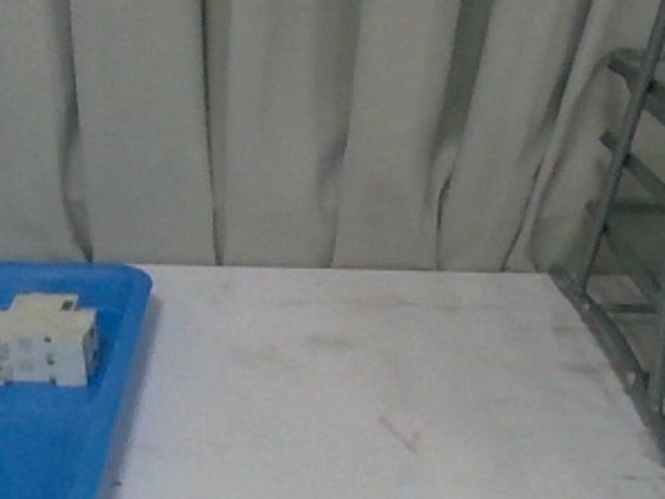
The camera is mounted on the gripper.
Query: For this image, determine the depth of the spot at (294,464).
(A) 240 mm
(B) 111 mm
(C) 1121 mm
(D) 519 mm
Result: (D)
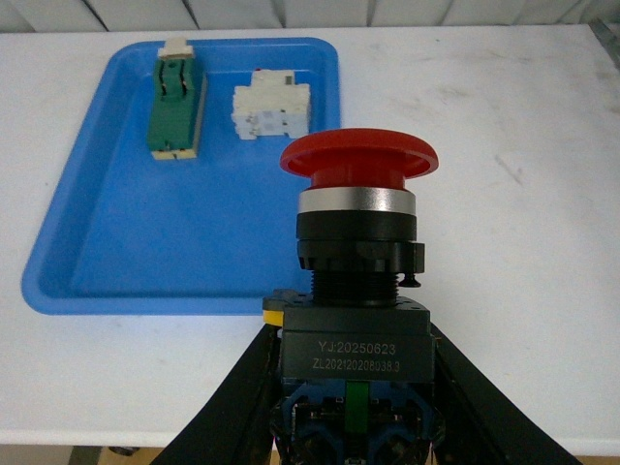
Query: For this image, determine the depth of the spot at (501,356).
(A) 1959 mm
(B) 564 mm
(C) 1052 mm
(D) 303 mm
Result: (D)
